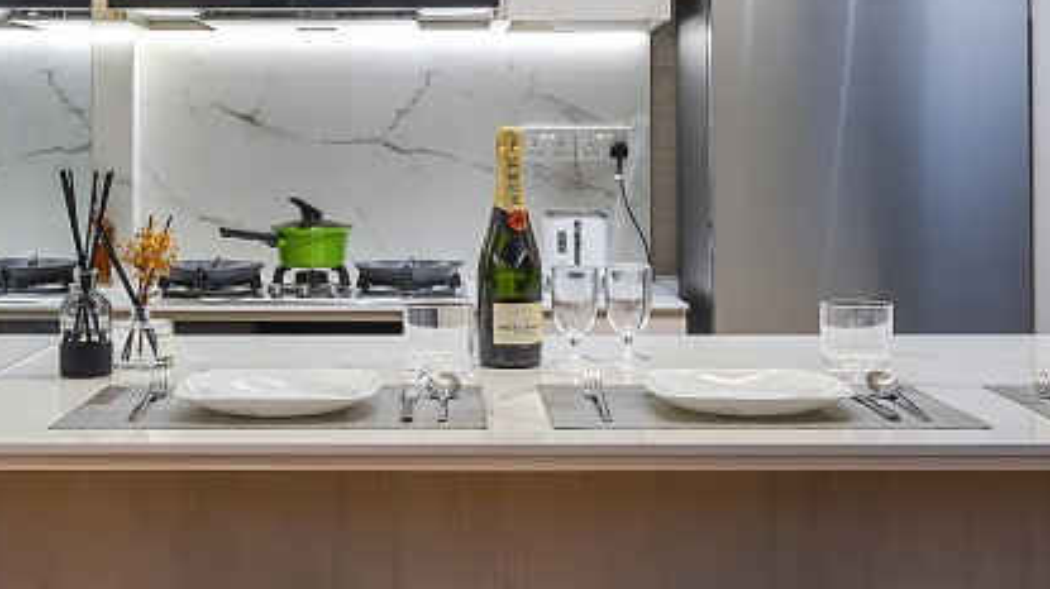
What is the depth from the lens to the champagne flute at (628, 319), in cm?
208.0
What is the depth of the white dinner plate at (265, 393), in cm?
182.5
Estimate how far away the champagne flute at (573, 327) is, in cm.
206.2
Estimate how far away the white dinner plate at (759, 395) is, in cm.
182.9
